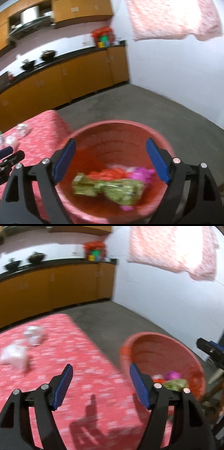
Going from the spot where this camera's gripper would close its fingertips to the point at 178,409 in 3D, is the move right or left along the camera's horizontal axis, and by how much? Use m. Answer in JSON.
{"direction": "right", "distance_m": 0.066}

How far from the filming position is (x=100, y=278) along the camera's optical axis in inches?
62.74

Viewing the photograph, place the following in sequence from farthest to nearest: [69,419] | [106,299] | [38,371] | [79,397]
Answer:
[106,299] > [38,371] > [79,397] > [69,419]

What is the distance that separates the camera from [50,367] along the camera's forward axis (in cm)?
19.8

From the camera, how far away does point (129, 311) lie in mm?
1735

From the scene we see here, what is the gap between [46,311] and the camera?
1385 millimetres

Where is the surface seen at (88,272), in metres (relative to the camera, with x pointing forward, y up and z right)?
(1.396, 1.012, -0.344)

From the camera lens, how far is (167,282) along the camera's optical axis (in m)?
1.07

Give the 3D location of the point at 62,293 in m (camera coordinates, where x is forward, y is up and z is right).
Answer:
(1.340, 0.664, -0.714)

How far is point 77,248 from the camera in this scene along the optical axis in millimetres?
1410

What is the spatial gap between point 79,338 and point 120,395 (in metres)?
0.19

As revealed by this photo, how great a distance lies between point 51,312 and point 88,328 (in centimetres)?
75.2

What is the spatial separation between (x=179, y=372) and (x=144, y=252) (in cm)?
153.4

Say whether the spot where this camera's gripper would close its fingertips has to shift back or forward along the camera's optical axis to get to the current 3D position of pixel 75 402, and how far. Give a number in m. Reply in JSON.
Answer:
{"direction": "forward", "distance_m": 0.021}

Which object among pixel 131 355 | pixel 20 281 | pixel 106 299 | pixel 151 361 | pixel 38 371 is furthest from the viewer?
pixel 106 299

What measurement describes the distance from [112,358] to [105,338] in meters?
0.28

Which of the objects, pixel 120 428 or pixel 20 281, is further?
pixel 20 281

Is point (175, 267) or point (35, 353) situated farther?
point (175, 267)

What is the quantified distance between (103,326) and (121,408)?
3.762 feet

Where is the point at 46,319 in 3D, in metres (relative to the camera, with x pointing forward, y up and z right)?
(0.350, 0.074, -0.252)

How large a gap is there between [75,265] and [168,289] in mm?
1302

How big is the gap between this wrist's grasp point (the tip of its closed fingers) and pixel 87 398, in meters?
0.08

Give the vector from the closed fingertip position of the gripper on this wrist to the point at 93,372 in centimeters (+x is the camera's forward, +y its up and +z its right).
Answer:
(7.8, -3.7, -2.4)

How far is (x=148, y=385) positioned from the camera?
0.08 m

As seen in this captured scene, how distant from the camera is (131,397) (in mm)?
174

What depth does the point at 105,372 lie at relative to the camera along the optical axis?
21.3cm

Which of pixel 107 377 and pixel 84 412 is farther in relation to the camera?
pixel 107 377
